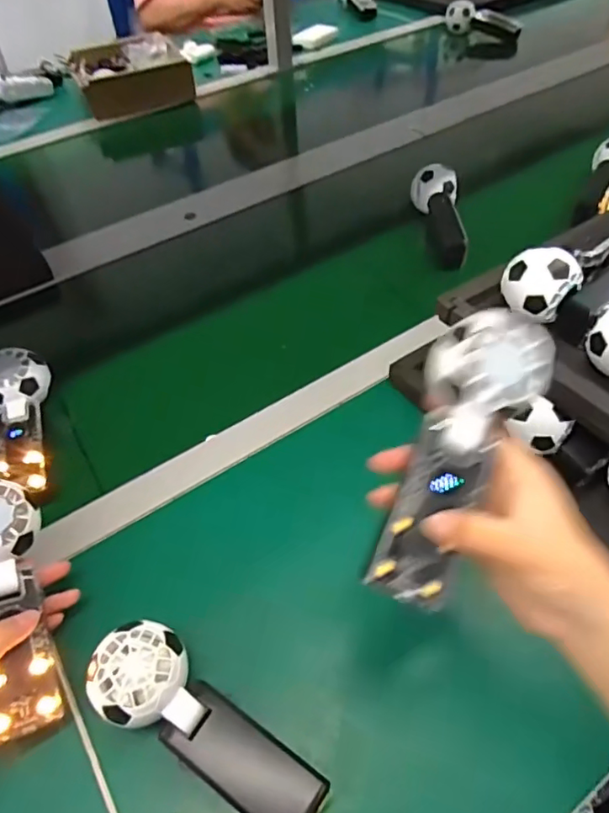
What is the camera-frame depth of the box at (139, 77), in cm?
110.0
